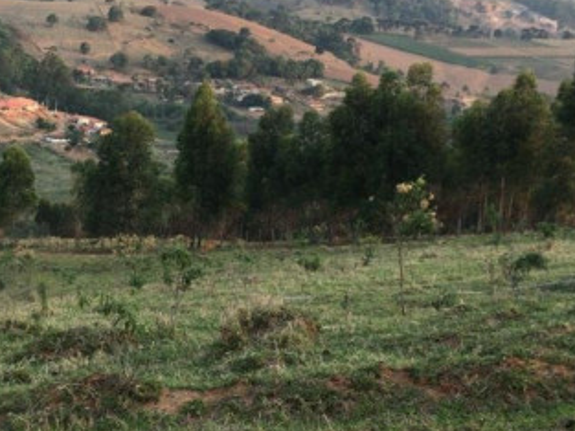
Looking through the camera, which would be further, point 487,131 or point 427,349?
point 487,131

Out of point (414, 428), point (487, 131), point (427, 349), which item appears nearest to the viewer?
point (414, 428)

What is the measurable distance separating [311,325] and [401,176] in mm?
28033

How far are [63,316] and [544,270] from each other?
1125cm

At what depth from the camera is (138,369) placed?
12555mm

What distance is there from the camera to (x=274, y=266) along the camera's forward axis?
2944 cm

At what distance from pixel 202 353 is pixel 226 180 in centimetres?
3247

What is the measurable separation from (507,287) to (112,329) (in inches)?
331

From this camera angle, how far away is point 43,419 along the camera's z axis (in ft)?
33.5

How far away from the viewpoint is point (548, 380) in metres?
9.89

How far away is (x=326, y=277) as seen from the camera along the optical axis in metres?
23.1

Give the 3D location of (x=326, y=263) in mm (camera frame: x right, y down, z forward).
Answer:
(1278, 1599, 28955)

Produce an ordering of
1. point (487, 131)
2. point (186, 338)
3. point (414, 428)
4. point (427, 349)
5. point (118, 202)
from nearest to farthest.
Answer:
1. point (414, 428)
2. point (427, 349)
3. point (186, 338)
4. point (487, 131)
5. point (118, 202)

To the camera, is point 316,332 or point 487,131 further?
point 487,131

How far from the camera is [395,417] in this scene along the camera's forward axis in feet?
31.6

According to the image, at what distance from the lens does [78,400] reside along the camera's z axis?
1047 centimetres

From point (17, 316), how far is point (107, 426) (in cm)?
904

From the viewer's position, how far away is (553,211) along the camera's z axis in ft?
143

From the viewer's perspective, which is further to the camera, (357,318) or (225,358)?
(357,318)

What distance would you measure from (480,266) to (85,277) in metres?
16.5

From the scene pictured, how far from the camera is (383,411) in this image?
980 cm

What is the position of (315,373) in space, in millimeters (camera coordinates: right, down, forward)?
(344, 1992, 10912)

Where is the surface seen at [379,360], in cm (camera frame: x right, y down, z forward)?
(119, 189, 1129)
